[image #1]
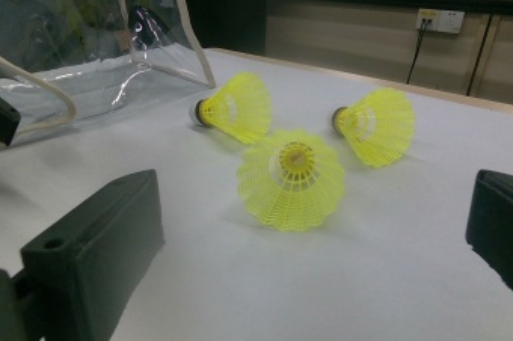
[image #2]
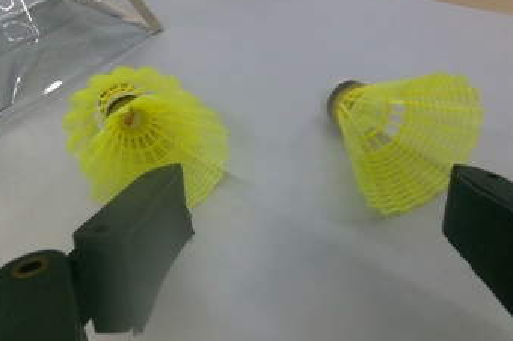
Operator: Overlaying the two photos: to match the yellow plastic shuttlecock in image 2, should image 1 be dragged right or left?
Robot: right
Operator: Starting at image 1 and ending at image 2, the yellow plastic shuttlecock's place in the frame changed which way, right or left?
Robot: right
